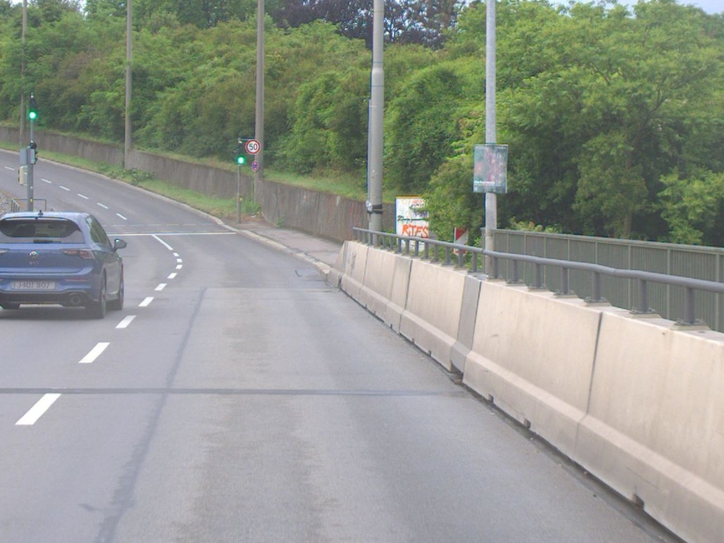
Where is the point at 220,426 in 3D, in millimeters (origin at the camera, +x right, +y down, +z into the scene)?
(-967, 1046, 14632)

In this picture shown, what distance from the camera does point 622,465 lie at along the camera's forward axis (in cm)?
1166

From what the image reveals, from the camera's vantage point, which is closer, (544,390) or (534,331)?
(544,390)

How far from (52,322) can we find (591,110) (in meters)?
20.2

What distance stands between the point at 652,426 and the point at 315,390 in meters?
6.56

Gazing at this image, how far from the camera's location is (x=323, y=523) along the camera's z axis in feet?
33.6

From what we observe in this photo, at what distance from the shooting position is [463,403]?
16469mm

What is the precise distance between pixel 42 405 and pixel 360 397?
2645mm

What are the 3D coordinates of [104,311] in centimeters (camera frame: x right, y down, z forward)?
(-336, 52, 2805)

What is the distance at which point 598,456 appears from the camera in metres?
12.5

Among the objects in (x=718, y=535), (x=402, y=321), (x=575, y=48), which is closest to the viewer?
(x=718, y=535)

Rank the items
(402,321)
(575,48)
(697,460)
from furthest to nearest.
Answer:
(575,48) → (402,321) → (697,460)

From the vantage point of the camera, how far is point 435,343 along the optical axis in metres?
23.3

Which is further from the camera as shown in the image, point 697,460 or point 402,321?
point 402,321

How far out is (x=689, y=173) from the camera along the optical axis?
43.0m

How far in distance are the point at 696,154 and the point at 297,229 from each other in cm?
2944

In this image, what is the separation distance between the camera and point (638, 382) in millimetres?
11668

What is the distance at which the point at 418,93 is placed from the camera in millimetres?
62384

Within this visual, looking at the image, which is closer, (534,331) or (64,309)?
(534,331)

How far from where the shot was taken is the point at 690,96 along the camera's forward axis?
43.5m

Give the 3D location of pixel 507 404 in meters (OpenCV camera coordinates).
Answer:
(1.11, 1.01, 16.48)

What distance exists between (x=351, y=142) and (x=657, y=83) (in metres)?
32.4

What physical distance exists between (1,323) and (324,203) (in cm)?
5070
